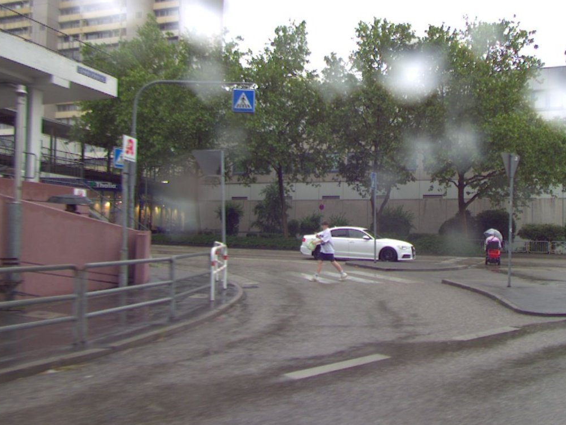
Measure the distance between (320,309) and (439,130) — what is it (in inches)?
989

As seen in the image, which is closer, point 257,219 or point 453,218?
point 453,218

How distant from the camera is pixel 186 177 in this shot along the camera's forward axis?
5151 centimetres

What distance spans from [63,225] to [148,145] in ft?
104

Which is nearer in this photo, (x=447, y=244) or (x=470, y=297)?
(x=470, y=297)

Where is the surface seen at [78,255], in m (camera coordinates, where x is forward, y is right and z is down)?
(12.05, -4.25, 0.86)

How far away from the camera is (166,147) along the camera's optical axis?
4505 cm

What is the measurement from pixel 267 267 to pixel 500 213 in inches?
1100

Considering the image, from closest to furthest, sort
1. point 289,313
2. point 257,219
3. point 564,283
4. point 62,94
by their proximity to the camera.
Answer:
point 289,313 < point 564,283 < point 62,94 < point 257,219

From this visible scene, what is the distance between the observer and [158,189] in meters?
64.0

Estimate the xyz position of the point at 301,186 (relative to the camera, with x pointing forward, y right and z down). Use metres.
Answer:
(53.68, 1.81, -2.34)

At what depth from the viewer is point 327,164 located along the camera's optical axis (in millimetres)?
44414

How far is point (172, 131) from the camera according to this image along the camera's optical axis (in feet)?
131

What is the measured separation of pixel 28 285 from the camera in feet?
35.7

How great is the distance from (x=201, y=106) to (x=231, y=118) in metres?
3.96

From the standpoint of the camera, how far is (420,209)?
4911 cm

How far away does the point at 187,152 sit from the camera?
38793 millimetres

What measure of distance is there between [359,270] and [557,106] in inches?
1404

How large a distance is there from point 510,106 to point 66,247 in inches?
1188

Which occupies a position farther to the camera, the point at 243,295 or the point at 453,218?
the point at 453,218

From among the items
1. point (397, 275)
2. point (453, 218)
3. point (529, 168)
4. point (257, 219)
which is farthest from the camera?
point (257, 219)

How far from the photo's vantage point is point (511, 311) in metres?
9.94

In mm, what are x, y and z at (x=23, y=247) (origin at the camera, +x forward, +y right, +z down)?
(10878, -4817, 630)
